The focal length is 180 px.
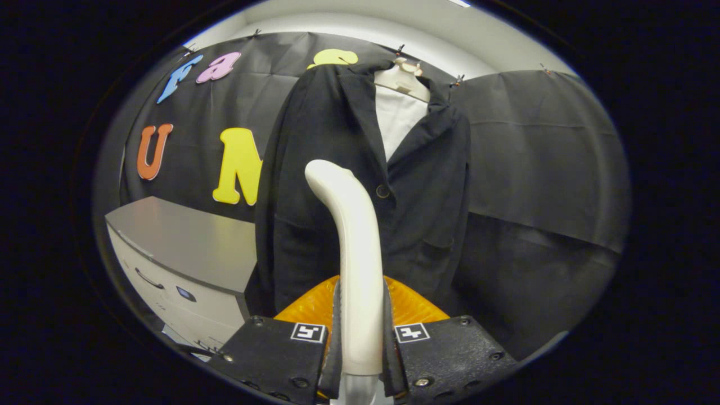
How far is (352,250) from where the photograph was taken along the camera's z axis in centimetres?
11.4

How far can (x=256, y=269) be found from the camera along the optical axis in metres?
0.26

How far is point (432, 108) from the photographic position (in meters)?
0.29

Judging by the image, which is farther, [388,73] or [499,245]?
[499,245]

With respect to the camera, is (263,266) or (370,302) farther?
(263,266)

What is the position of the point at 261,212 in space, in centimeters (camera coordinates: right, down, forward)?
(-17.2, 1.6, 26.7)

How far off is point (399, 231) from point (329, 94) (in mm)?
292

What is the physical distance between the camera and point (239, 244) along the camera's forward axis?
12.18 inches

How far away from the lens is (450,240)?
32.2cm

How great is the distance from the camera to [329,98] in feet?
0.81

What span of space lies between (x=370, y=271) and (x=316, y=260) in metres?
0.17

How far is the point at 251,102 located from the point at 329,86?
1.405ft

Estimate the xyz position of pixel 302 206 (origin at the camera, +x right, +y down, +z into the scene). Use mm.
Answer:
(-90, 4, 250)

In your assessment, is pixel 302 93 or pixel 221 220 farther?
pixel 221 220

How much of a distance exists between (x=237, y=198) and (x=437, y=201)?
0.60 m

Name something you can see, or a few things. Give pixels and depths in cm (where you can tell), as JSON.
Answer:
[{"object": "garment steamer", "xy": [349, 236], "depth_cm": 11.8}, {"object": "white mannequin torso", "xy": [399, 112], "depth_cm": 28.6}, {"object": "black jacket", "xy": [296, 150], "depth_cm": 24.6}, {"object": "grey cabinet", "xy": [186, 242]}]

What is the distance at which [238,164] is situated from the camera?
0.48 metres

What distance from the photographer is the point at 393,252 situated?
0.29m
